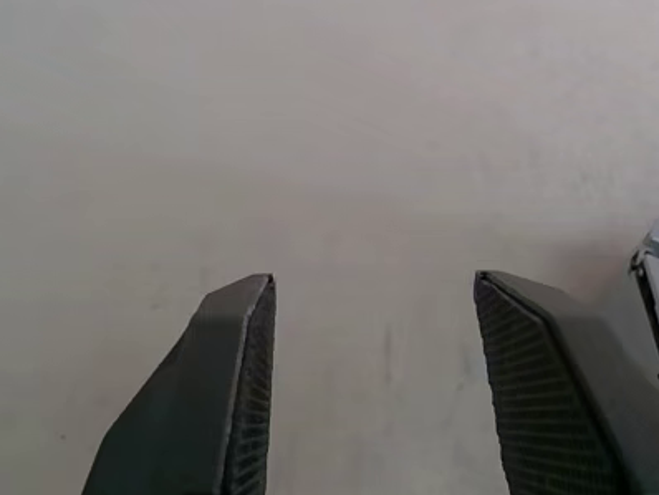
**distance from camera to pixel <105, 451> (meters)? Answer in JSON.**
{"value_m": 0.064}

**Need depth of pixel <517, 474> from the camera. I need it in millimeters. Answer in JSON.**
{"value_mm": 86}

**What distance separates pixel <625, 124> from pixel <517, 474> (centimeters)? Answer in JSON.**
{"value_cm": 21.9}

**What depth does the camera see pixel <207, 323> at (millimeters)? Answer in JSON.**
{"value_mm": 78}

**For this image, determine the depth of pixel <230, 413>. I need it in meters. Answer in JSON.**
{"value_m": 0.066}

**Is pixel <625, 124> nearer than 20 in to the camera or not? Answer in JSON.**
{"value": true}

